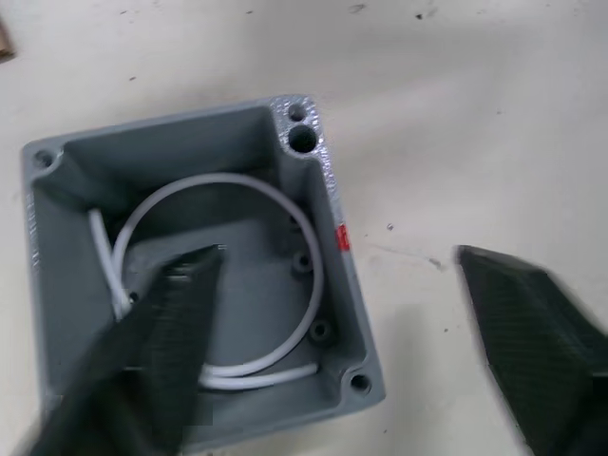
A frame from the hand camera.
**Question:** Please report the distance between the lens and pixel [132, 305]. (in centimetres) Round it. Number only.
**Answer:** 7

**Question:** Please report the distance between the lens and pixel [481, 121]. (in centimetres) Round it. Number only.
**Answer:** 15

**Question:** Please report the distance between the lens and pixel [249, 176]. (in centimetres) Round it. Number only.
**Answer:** 12

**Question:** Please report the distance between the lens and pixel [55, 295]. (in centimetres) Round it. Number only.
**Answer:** 9

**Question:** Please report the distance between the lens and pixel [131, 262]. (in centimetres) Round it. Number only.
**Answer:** 12

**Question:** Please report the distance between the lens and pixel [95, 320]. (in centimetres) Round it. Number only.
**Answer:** 10

